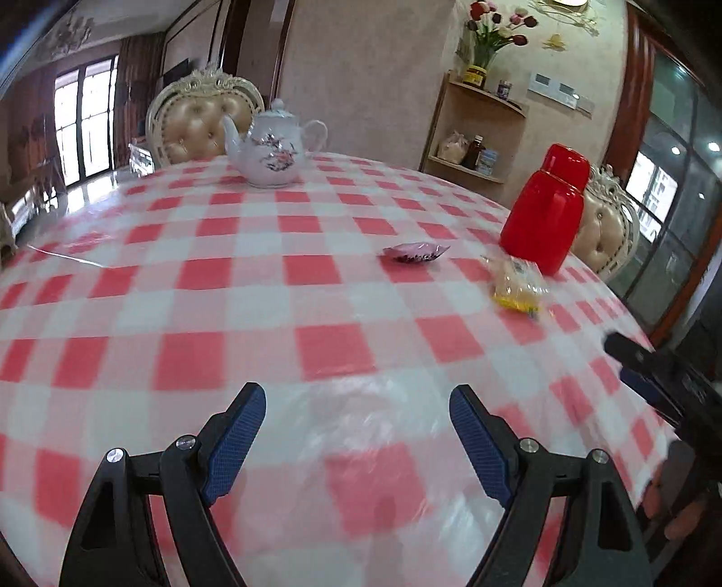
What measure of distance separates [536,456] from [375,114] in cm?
138.4

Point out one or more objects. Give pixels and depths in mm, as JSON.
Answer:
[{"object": "yellow snack packet", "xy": [517, 289], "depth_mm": 292}, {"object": "pink wrapped snack", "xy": [416, 252], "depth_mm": 324}, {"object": "white flowered teapot", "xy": [271, 147], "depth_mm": 414}, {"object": "red flask", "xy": [544, 210], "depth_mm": 348}, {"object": "corner shelf", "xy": [479, 131], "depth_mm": 990}, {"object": "padded cream chair", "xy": [203, 122], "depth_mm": 828}]

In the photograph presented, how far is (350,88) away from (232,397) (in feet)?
4.812

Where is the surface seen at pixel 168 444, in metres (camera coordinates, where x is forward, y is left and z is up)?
(0.128, 0.115, -0.082)

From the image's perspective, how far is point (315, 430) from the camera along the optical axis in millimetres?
162

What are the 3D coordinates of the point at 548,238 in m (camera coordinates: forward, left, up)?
(0.363, -0.312, 0.117)

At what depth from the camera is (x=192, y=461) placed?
0.063 m

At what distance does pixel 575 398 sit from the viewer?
0.212 meters

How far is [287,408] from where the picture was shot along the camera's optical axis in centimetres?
16.9

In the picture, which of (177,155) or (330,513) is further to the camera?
(177,155)

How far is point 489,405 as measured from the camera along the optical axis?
19.8 cm

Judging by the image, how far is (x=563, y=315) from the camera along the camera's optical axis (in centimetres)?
32.7

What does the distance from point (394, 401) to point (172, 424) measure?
0.503ft

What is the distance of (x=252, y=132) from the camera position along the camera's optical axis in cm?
40.3

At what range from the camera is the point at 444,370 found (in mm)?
218

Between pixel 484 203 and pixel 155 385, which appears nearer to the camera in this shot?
pixel 155 385

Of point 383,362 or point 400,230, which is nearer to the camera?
point 383,362

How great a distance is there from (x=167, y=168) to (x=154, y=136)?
0.488 metres
